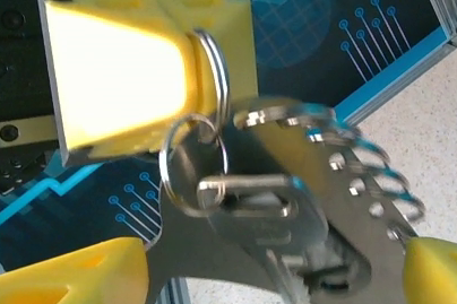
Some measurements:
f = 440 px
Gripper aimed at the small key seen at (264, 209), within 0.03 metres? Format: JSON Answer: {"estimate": true}
